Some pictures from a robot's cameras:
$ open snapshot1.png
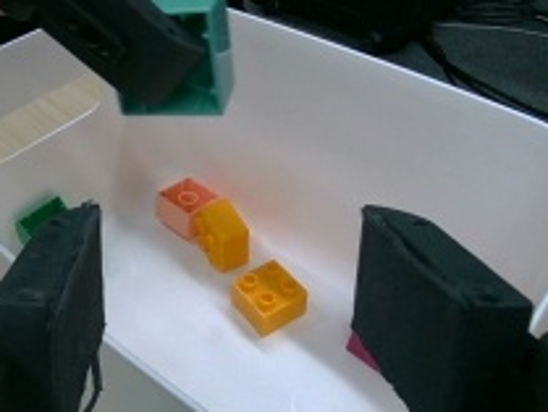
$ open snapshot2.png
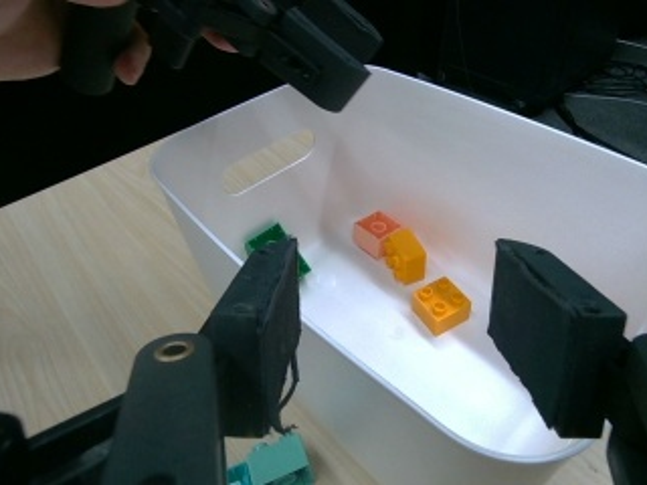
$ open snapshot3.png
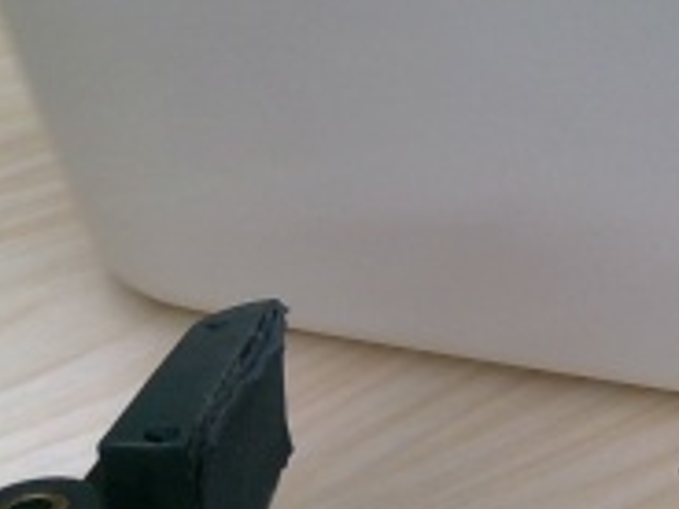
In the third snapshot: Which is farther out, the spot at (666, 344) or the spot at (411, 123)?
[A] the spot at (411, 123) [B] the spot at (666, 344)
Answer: B
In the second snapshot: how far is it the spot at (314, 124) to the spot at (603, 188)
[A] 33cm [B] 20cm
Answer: B
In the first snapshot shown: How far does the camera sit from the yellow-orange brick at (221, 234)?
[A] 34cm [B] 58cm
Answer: A
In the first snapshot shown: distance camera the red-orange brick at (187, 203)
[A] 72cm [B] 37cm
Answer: B
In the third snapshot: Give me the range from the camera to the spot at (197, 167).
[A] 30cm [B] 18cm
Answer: B
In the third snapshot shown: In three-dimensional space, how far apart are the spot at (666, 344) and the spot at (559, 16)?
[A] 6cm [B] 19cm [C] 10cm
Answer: C
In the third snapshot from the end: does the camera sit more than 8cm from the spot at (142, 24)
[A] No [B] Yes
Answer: B
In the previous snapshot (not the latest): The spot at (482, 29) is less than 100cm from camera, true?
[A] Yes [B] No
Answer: B
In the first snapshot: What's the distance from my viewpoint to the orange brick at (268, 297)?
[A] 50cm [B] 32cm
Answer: B
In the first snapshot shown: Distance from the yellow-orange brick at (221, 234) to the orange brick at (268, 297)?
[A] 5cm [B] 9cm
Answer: A
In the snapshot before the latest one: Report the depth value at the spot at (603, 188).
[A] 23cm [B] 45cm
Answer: A
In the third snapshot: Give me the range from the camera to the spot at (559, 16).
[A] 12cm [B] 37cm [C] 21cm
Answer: A
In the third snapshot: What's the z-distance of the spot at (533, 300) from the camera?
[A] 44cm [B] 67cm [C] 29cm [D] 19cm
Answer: D
